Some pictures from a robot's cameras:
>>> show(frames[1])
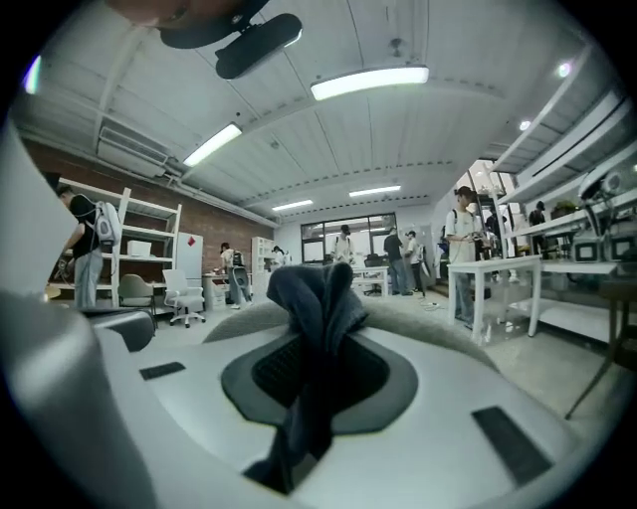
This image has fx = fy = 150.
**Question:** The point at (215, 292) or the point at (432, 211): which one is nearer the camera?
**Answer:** the point at (215, 292)

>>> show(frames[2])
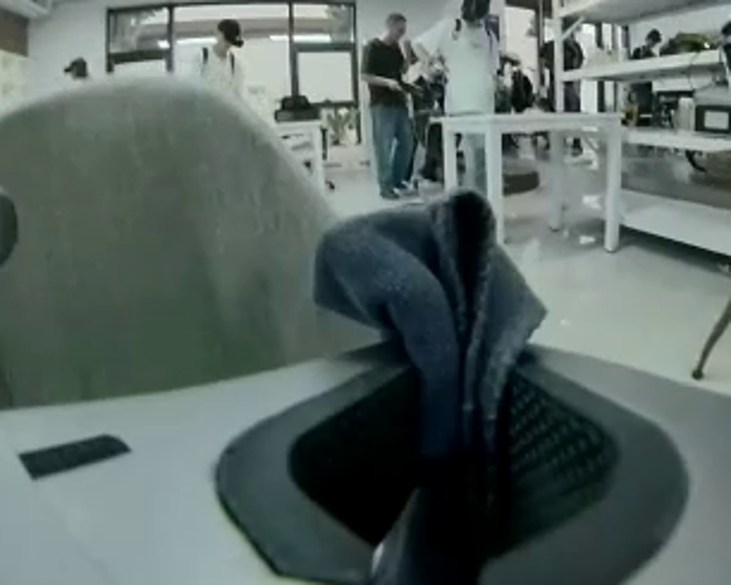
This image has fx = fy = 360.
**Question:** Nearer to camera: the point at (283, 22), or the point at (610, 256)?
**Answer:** the point at (610, 256)

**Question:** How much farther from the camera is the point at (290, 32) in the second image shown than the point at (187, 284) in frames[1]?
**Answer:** 6.0ft

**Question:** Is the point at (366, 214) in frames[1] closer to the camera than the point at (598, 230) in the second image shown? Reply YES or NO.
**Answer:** NO

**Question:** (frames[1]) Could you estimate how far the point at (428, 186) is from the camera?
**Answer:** 11.9ft

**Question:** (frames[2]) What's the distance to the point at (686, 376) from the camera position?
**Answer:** 2.8ft

